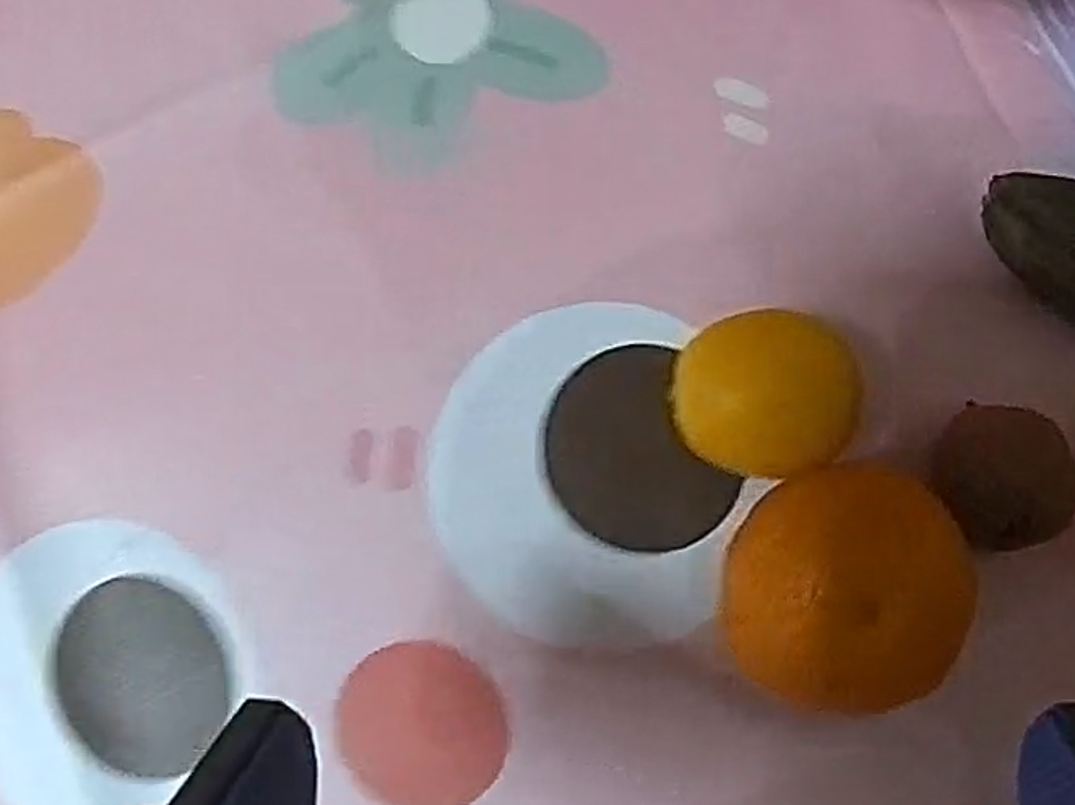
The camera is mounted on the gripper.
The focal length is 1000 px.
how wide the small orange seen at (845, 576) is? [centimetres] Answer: About 4.5 centimetres.
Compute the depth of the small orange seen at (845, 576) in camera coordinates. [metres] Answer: Its depth is about 0.164 metres.
